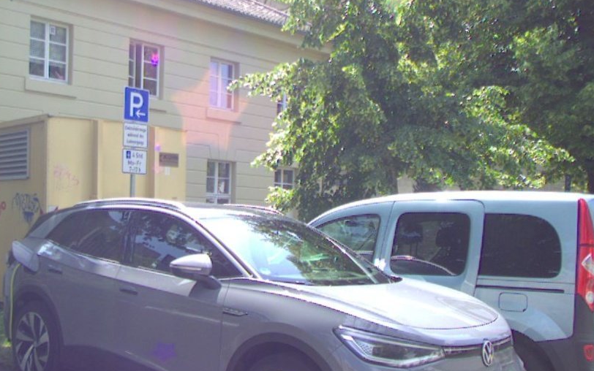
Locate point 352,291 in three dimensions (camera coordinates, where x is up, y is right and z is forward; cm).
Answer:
(-62, 32, 452)

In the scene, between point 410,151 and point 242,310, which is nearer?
point 242,310

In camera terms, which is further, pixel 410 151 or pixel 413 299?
pixel 410 151

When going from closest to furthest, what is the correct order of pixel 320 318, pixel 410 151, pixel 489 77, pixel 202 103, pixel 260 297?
pixel 320 318 < pixel 260 297 < pixel 410 151 < pixel 489 77 < pixel 202 103

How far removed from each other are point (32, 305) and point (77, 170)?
364 cm

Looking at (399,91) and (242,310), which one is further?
(399,91)

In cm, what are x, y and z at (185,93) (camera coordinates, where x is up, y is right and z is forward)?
(270, -342, 2215)

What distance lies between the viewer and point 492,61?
57.9ft

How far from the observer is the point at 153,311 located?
4934 millimetres

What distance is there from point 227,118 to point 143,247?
60.3ft

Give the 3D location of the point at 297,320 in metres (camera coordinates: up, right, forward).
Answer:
(-0.74, -0.01, 4.18)

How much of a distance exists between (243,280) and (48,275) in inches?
83.8

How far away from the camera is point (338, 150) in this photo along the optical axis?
12.0m

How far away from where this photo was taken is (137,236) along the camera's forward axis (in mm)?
5441

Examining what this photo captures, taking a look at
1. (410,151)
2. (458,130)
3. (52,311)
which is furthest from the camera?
(458,130)

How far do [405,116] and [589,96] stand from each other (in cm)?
516

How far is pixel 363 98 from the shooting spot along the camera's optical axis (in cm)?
1047

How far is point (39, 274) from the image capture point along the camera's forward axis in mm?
5886

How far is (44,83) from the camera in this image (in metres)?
18.3

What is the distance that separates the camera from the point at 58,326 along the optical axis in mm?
5756

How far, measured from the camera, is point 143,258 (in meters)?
5.77

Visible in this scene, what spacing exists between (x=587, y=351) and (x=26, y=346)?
4453 mm

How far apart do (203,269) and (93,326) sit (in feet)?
4.24
